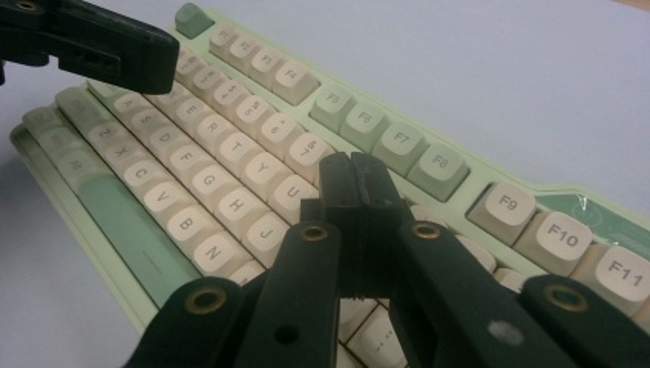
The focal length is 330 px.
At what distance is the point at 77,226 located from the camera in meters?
0.15

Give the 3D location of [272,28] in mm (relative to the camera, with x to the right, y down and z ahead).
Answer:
(-41, -121, 259)

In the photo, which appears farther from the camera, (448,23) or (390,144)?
(448,23)

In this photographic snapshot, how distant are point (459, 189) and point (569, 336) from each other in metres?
0.09

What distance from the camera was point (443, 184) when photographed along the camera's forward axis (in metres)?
0.13

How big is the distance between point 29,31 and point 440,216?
0.16 m

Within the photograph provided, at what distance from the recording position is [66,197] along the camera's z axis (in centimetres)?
15.6

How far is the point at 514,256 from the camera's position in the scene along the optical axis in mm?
116

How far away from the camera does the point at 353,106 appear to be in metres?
0.15

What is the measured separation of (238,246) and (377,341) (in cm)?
6.2

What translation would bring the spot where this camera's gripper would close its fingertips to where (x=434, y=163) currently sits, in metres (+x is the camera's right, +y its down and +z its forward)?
(0.034, -0.015, 0.018)

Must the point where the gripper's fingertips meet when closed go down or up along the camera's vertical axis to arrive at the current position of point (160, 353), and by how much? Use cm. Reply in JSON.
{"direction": "down", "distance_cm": 1.7}

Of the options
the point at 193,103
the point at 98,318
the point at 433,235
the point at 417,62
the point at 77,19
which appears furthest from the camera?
the point at 417,62

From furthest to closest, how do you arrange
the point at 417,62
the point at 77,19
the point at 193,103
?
the point at 417,62 → the point at 193,103 → the point at 77,19

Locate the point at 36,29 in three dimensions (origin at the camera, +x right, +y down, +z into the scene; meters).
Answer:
(-0.099, -0.053, 0.114)

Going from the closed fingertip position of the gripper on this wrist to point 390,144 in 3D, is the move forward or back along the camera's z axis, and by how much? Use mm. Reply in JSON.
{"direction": "forward", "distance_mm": 25}

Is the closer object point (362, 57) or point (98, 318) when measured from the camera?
point (98, 318)

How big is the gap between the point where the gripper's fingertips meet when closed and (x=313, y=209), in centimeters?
2.7

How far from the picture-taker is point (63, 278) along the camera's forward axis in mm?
157

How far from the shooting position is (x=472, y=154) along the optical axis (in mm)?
140

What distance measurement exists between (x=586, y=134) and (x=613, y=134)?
0.045ft

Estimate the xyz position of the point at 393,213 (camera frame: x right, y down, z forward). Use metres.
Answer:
(0.015, 0.007, 0.073)

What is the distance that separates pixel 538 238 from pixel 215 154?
0.14 m

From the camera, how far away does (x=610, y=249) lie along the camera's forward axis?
10.5 cm

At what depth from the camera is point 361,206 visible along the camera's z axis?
0.235ft

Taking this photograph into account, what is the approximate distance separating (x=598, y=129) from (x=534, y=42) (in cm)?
8.0

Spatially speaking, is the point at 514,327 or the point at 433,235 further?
the point at 433,235
